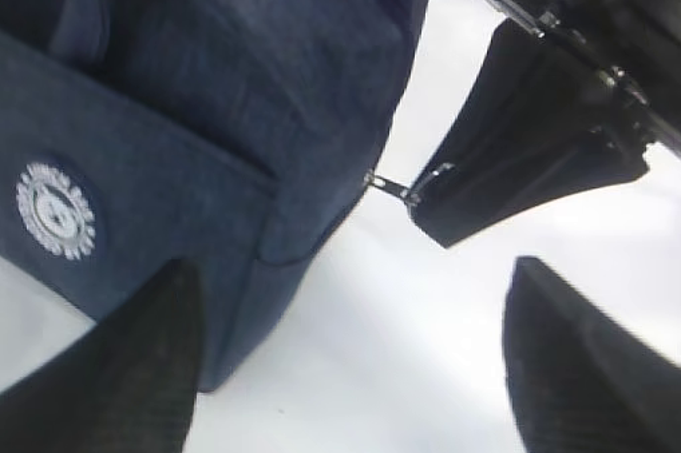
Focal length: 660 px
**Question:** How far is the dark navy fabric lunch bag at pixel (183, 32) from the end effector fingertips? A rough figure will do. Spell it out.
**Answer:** four inches

